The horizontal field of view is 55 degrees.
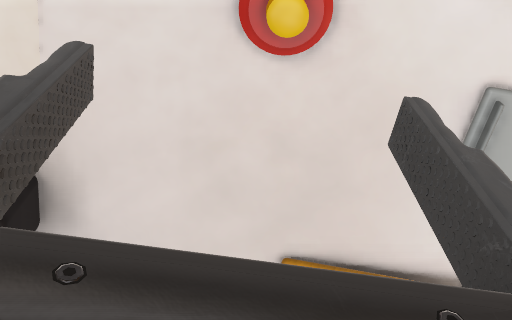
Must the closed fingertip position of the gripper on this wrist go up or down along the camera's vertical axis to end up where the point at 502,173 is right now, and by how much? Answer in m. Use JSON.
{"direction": "down", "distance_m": 0.031}

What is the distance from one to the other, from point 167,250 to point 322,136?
327 mm

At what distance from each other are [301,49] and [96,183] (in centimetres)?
20.8

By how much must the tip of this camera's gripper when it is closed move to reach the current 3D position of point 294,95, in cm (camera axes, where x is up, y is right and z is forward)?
(2.4, 3.3, 17.3)

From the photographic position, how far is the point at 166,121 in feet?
1.279

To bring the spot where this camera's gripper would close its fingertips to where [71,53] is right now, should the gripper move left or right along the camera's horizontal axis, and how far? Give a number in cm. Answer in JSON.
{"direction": "left", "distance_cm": 6.5}

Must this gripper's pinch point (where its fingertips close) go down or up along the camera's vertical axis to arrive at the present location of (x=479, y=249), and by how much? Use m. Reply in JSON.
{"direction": "down", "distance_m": 0.051}

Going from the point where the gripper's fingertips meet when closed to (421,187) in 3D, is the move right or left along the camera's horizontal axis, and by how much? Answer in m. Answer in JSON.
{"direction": "right", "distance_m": 0.063}

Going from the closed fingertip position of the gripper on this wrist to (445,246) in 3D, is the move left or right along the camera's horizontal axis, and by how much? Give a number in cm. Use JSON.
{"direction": "right", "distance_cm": 6.2}

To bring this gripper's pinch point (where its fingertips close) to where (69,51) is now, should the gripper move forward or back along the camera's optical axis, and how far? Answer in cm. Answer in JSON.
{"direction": "back", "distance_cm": 2.6}

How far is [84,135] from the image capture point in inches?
15.58

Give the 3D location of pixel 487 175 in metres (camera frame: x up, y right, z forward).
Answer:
(-0.005, 0.071, 0.149)

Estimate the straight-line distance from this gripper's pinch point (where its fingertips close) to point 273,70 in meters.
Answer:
0.169

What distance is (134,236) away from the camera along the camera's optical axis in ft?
1.463

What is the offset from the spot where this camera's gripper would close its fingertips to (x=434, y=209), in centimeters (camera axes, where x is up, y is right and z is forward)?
(-4.3, 6.3, -4.4)

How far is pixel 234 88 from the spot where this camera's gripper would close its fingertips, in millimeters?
173

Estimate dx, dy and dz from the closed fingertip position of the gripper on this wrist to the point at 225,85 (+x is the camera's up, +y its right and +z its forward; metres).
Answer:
(0.031, -0.020, 0.169)

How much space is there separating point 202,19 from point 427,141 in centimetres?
22.3

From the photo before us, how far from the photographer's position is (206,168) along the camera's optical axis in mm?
411

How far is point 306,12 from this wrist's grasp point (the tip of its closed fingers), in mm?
137
